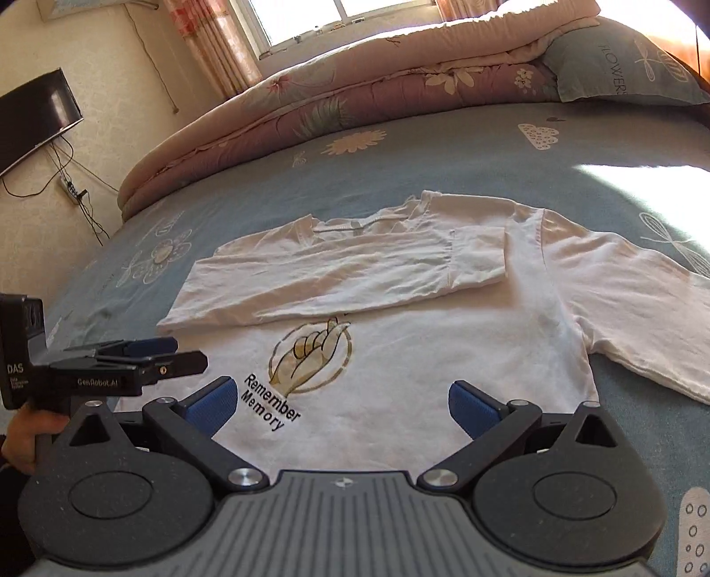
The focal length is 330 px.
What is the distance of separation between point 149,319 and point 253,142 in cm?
65.2

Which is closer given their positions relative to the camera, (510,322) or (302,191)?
(510,322)

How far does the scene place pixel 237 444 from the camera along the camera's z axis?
0.786 feet

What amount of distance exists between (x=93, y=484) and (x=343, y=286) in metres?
0.300

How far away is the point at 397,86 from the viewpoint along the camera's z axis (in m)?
0.676

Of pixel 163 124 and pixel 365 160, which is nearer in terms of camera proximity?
pixel 365 160

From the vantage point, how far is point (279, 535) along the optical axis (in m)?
0.042

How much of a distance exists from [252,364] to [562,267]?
0.965 feet

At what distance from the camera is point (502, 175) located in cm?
37.7

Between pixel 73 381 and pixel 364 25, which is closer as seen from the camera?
pixel 73 381

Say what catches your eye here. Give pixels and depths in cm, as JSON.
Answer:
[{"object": "white long-sleeved shirt", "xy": [400, 355], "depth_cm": 24.8}, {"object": "blue flowered bed", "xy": [400, 151], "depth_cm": 54.8}]

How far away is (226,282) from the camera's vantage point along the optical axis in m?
0.421

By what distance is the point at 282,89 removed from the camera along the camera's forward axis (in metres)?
0.747

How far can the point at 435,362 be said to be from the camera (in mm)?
231

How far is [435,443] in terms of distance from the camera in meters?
0.190

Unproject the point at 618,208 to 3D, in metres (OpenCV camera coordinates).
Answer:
(0.307, -0.108, 0.262)

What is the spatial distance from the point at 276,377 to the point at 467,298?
175 mm

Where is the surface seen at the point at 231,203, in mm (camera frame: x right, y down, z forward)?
(-239, -218, 659)
